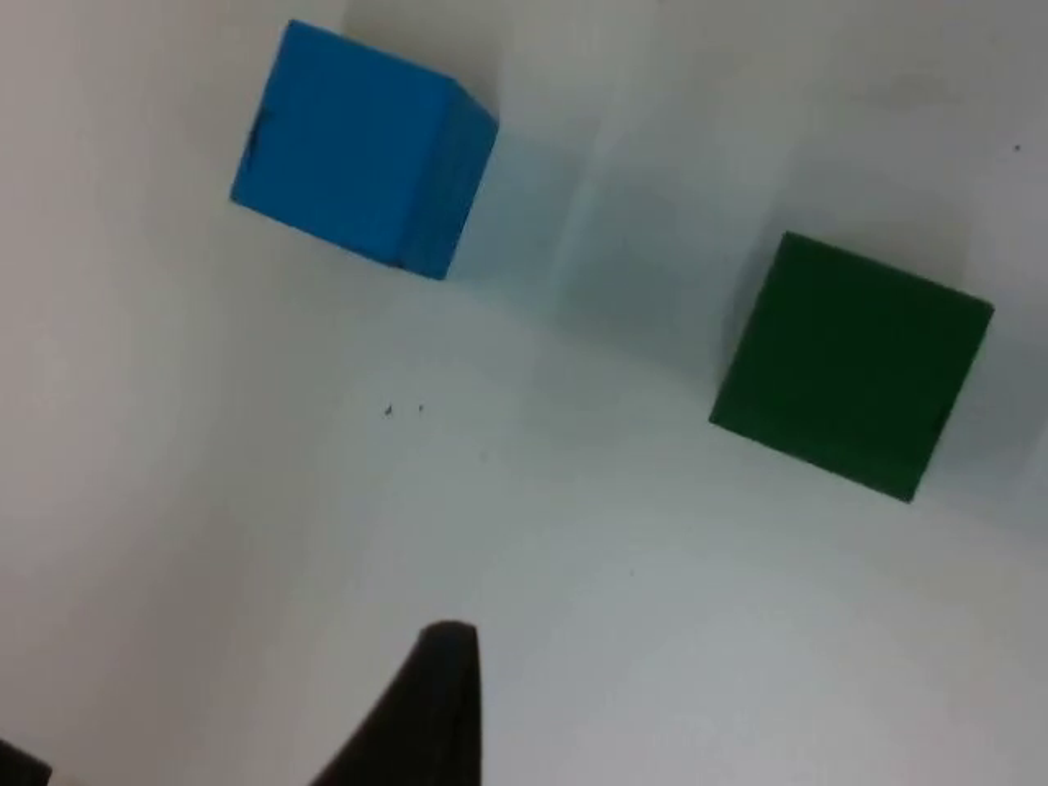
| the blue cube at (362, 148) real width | 6.5 cm |
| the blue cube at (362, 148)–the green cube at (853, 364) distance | 13.3 cm |
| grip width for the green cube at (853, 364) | 5.0 cm |
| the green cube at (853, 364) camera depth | 23.3 cm |
